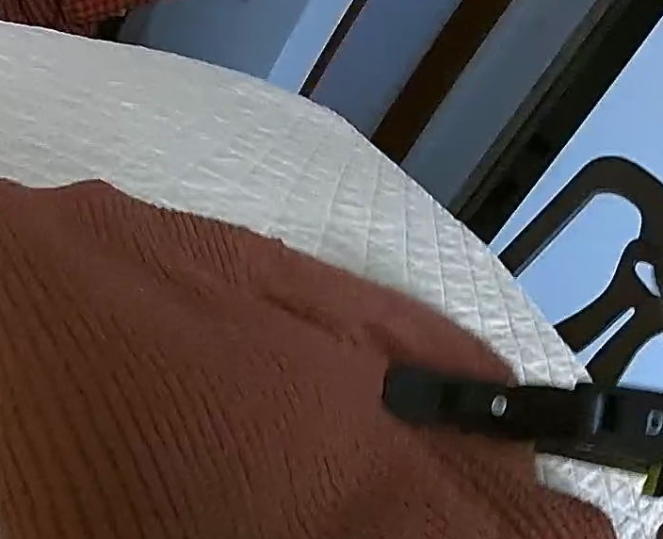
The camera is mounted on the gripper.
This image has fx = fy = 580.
What depth would a depth sensor at the camera report for the spot at pixel (176,61)?
It's about 57.4 cm away.
What depth would a depth sensor at the camera report for the rust-brown ribbed knit garment located at (169,389)?
It's about 14.6 cm away.
What depth would a depth sensor at the camera report for the spot at pixel (219,7)?
It's about 262.1 cm away.
What depth would a depth sensor at the camera report for the spot at pixel (442,400)?
It's about 18.0 cm away.
What depth would a depth sensor at the camera report for the spot at pixel (644,87)?
It's about 131.3 cm away.
What depth would a depth sensor at the camera report for the spot at pixel (255,442)?
It's about 14.8 cm away.
what depth is the spot at pixel (483,267) at
Close to 48.5 cm.
